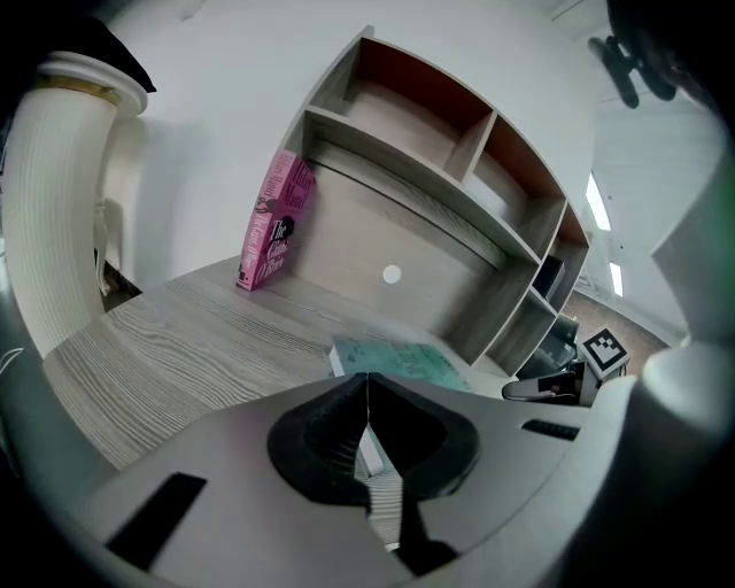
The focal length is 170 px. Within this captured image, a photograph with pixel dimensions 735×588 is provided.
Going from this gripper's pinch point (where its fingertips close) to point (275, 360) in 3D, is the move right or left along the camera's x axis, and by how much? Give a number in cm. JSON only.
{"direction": "left", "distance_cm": 12.1}

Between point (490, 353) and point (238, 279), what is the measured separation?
2.769ft

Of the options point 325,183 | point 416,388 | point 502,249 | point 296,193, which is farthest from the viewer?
point 502,249

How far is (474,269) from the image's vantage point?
46.6 centimetres

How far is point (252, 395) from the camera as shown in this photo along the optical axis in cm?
14.1

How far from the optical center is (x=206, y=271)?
257 mm

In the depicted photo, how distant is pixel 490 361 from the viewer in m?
0.556

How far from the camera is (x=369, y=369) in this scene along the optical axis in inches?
8.45

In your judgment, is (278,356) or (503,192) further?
(503,192)

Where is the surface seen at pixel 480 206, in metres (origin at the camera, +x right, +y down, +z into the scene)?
(0.219, -0.163, 0.277)

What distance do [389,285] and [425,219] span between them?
19.5 centimetres

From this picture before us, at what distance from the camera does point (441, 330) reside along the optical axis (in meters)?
0.541

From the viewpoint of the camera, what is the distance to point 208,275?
0.253m

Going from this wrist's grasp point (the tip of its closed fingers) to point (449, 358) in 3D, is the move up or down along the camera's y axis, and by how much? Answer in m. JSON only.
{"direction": "down", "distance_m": 0.129}

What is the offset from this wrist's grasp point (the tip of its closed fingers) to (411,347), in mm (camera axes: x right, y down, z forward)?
(80, 55, 208)

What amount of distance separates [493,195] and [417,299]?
0.375 metres

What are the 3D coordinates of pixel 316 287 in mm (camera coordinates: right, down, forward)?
(-128, -9, 438)

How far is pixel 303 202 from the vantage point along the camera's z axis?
1.214 ft

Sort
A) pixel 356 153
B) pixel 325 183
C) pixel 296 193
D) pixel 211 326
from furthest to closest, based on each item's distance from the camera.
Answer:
pixel 325 183 > pixel 356 153 > pixel 296 193 > pixel 211 326

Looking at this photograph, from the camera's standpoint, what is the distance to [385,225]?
0.410 metres

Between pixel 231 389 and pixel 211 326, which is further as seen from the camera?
pixel 211 326

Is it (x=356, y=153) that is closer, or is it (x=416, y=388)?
(x=416, y=388)

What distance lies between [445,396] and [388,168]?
0.421 m

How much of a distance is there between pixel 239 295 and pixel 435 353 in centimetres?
39.1

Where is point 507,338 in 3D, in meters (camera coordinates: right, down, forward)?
(0.564, 0.188, 0.569)

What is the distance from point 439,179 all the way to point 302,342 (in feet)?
1.194

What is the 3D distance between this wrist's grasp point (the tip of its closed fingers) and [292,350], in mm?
159
